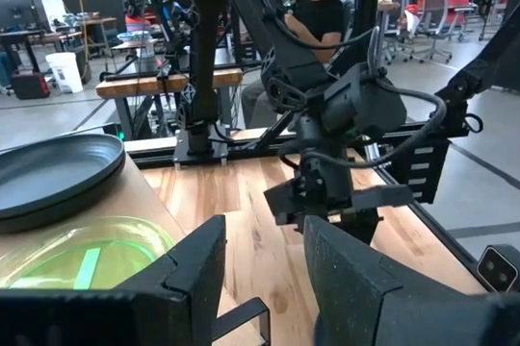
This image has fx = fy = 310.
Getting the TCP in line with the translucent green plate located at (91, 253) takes 15 cm left and 11 cm down.
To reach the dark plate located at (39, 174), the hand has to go left.
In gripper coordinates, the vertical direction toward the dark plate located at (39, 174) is down.
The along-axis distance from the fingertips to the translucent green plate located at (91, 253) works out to 15 cm.
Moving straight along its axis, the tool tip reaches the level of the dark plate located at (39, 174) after 27 cm.
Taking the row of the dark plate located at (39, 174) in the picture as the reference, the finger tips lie below it.
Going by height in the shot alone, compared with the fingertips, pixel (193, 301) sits lower.
